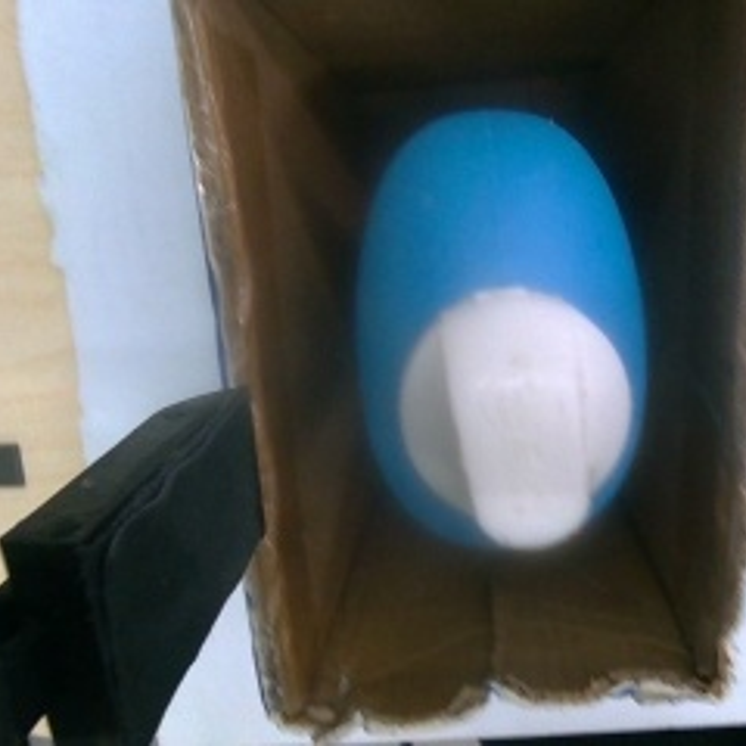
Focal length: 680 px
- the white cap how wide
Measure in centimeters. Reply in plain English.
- A gripper closing on the white cap needs an opening of about 3.1 centimetres.
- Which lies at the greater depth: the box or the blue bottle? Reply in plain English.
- Of the two, the box and the blue bottle, the farther is the box.
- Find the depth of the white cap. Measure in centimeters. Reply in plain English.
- From where the picture was taken, the white cap is about 8.8 centimetres away.
